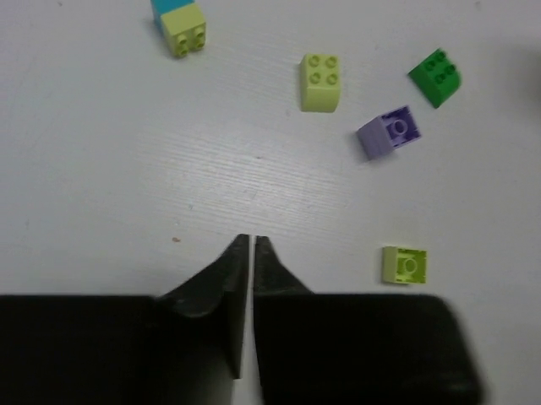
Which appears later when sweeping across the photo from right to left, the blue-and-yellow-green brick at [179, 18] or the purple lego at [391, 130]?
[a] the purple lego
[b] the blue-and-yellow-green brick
[b] the blue-and-yellow-green brick
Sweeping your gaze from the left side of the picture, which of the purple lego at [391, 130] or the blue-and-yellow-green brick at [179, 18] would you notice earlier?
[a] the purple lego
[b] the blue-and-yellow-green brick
[b] the blue-and-yellow-green brick
